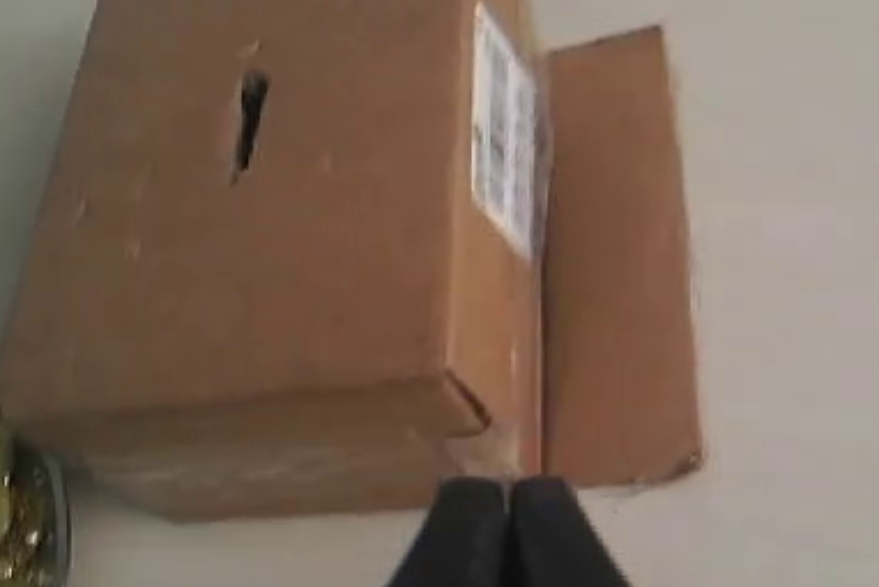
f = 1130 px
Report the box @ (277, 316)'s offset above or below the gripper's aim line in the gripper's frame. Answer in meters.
Go 0.05 meters down.
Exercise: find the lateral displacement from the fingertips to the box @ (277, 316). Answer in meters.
0.06 meters left, more or less.
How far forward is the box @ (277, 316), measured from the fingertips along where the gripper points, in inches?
Around 7 inches to go.
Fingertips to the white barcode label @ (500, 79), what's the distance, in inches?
The gap is 10 inches.
